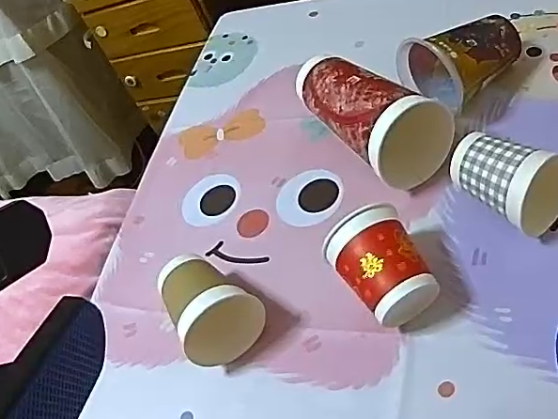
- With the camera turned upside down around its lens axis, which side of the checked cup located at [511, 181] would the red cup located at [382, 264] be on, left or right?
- right
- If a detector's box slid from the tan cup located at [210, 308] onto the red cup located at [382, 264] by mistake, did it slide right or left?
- right
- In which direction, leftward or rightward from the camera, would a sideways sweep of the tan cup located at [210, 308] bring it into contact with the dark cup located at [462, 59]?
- rightward
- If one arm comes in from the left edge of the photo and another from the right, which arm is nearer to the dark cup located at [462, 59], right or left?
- right
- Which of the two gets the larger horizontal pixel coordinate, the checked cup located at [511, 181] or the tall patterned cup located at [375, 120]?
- the checked cup
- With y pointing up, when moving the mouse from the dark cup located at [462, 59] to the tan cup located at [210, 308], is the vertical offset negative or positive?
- negative
